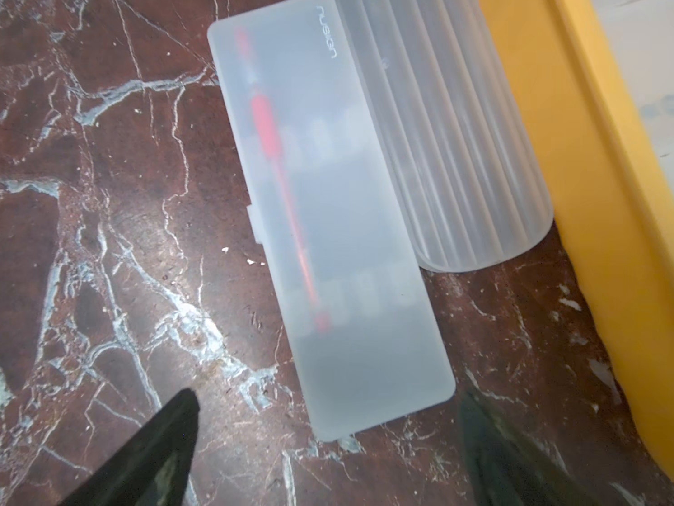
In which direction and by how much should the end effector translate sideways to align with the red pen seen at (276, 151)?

Left 2.6 cm

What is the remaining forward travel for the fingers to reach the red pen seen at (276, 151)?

8.9 cm

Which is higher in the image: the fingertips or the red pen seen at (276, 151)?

The red pen seen at (276, 151)

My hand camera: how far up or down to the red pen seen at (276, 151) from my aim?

Up 5.3 cm

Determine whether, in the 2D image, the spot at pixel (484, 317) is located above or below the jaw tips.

Above

